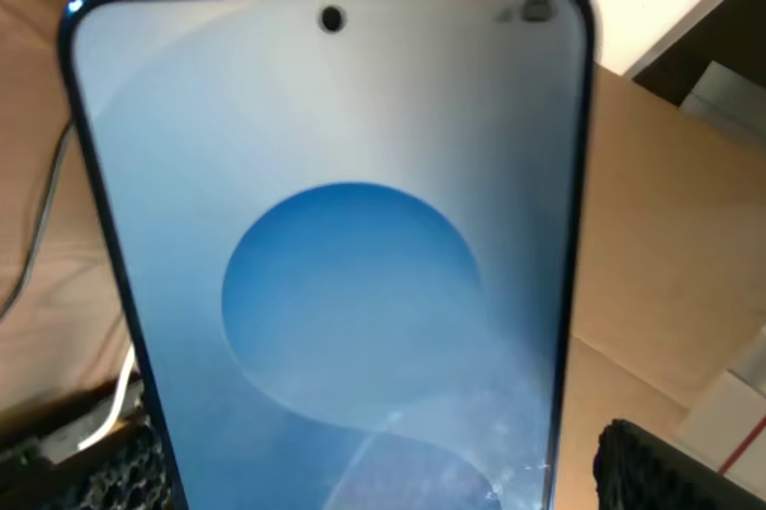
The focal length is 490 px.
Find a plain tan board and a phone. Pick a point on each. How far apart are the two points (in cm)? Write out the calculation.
Plain tan board: at (707, 224), depth ≈ 77.8 cm
Phone: at (376, 377), depth ≈ 8.7 cm
Offset in the image plane ≈ 51.9 cm
Depth offset = 77.8 - 8.7 = 69.1 cm
Distance = √(offset in the image plane² + depth offset²) = √(51.9² + 69.1²) = 86.4 cm
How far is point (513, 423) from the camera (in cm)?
9.1
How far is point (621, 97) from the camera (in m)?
0.789
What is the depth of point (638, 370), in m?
0.831
